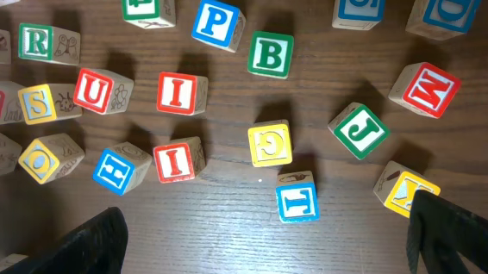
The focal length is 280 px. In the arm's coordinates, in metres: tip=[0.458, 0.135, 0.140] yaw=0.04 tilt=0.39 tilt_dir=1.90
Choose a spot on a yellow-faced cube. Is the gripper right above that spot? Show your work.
Yellow-faced cube: pixel (268, 133)
Going straight down, the gripper lands at: (277, 159)
Error right in the image: about -0.007 m
Error up in the image: about 0.018 m
Image right, in the arm's axes = (cos(yaw), sin(yaw)) = (cos(0.04), sin(0.04)) = (0.999, 0.040)
Image up, in the arm's axes = (-sin(yaw), cos(yaw)) = (-0.040, 0.999)
Move = error right * image right + error up * image up = -0.007 * (0.999, 0.040) + 0.018 * (-0.040, 0.999) = (-0.008, 0.018) m
Goal = tip + move = (0.458, 0.135) + (-0.008, 0.018) = (0.450, 0.153) m
Distance to move = sqrt((-0.008)^2 + 0.018^2) = 0.01970 m
Lined up (within 0.02 m)? 0.01970 < 0.02, so yes
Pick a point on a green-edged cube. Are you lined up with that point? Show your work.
Green-edged cube: pixel (271, 54)
Going straight down, the gripper lands at: (277, 159)
Error right in the image: about -0.005 m
Error up in the image: about 0.076 m
Image right, in the arm's axes = (cos(yaw), sin(yaw)) = (cos(0.04), sin(0.04)) = (0.999, 0.040)
Image up, in the arm's axes = (-sin(yaw), cos(yaw)) = (-0.040, 0.999)
Move = error right * image right + error up * image up = -0.005 * (0.999, 0.040) + 0.076 * (-0.040, 0.999) = (-0.008, 0.076) m
Goal = tip + move = (0.458, 0.135) + (-0.008, 0.076) = (0.450, 0.211) m
Distance to move = sqrt((-0.008)^2 + 0.076^2) = 0.076 m
Lined up (within 0.02 m)? 0.076 >= 0.02, so no
